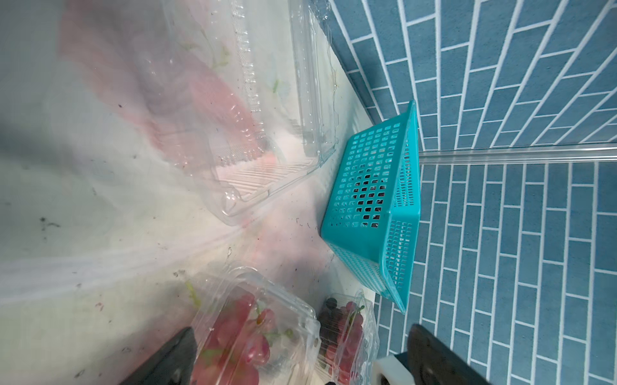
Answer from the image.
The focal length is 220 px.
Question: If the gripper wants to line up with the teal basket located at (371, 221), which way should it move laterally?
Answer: right

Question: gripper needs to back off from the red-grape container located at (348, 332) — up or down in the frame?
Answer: up

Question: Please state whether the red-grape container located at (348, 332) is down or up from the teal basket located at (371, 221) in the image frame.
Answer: down

